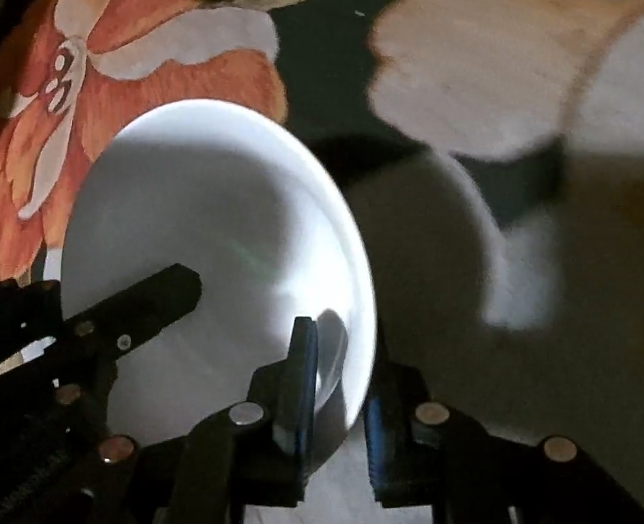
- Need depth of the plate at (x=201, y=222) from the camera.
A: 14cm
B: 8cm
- A: 14cm
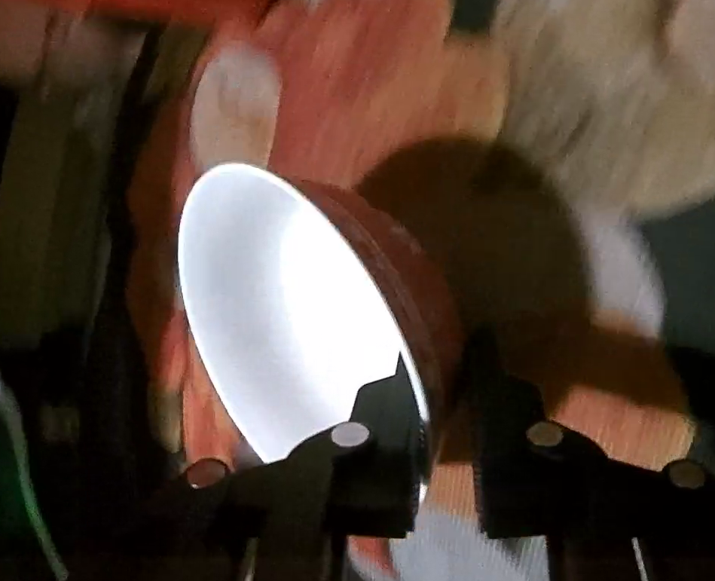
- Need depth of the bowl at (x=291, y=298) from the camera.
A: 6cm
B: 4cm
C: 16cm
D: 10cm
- C: 16cm
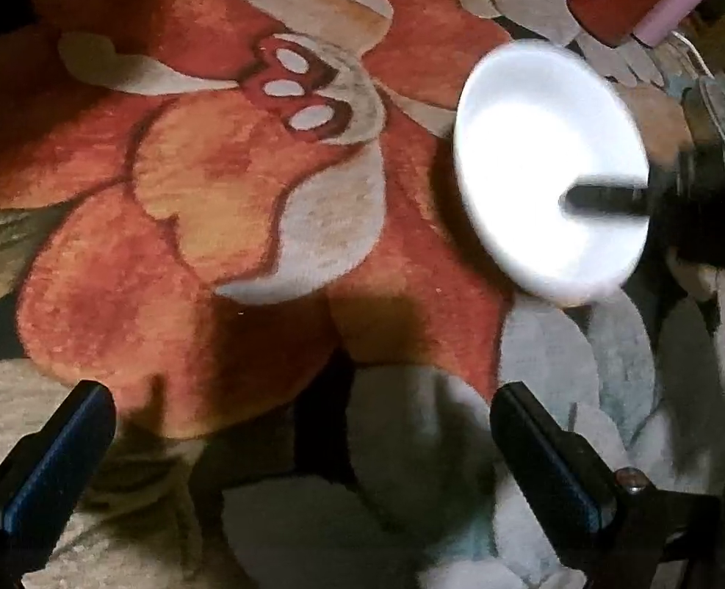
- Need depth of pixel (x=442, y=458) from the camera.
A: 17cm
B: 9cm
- A: 17cm
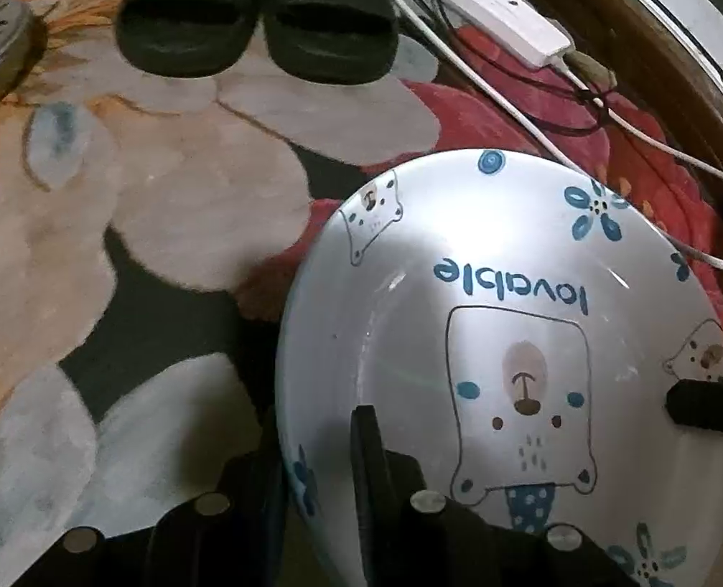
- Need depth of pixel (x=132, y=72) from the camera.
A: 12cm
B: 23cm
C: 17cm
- B: 23cm
